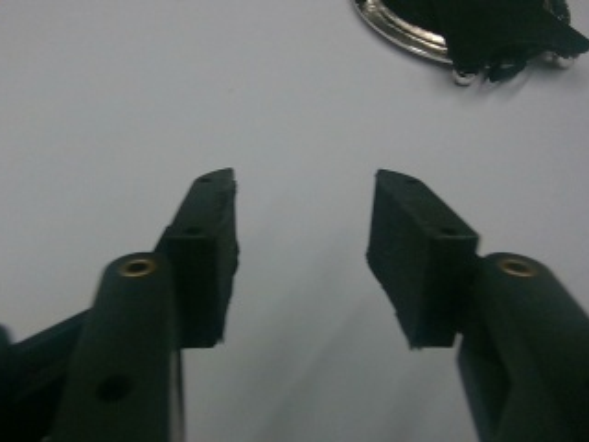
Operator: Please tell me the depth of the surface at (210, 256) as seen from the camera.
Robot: Approximately 7.9 centimeters.
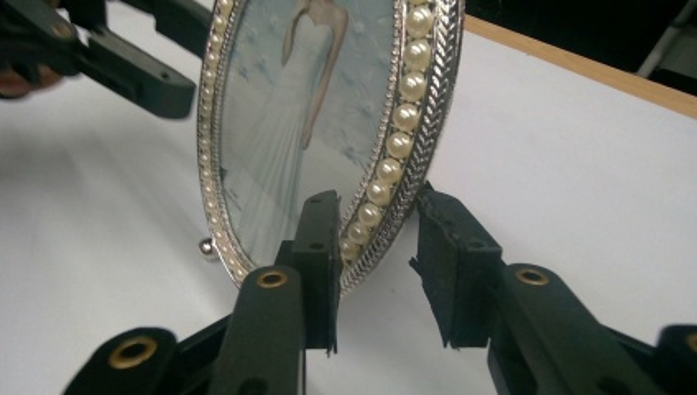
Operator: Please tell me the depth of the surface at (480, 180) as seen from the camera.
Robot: Approximately 24.0 centimeters.
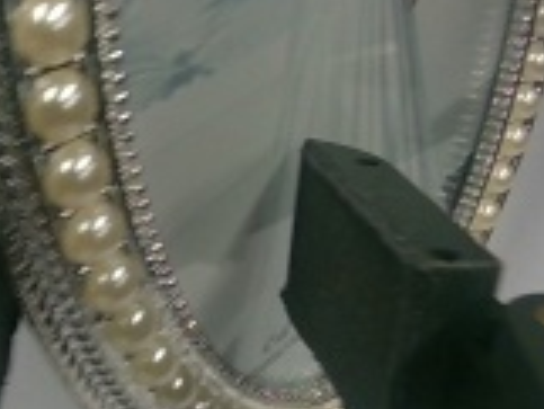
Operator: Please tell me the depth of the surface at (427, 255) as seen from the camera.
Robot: Approximately 8.3 centimeters.
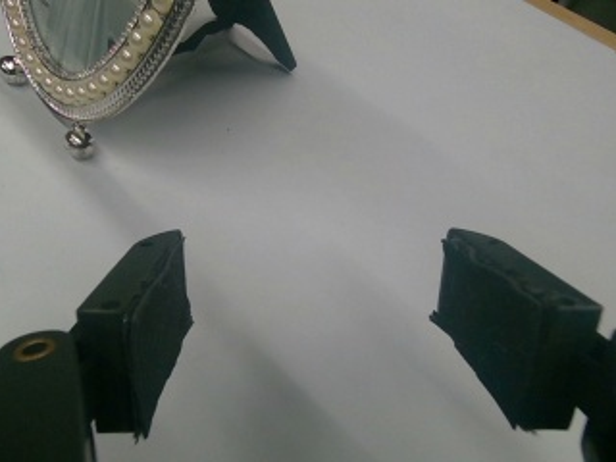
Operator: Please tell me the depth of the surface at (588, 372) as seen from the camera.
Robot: Approximately 7.0 centimeters.
